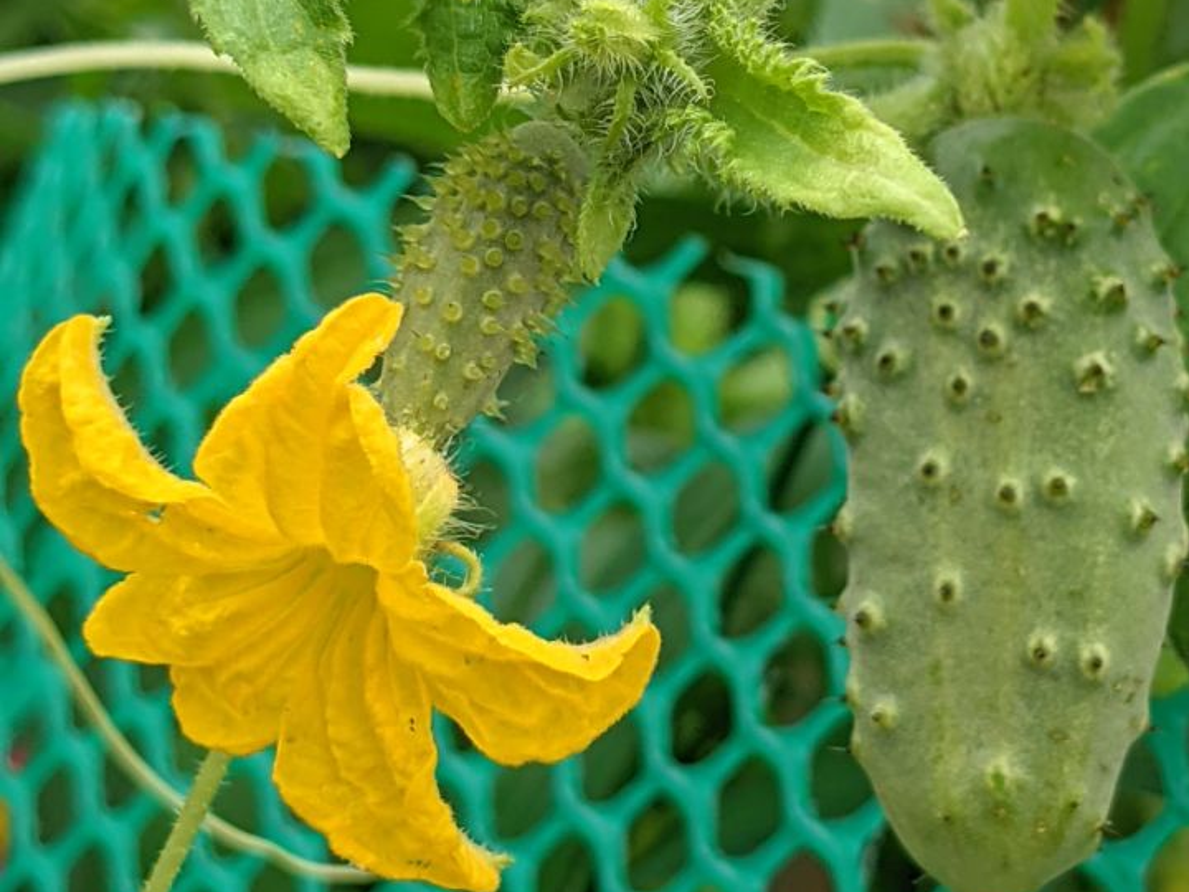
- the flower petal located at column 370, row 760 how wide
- 1.3cm
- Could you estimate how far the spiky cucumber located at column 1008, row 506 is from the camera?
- 29.7cm
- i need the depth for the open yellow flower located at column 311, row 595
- 27.6cm
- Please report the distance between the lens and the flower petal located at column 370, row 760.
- 26.7cm
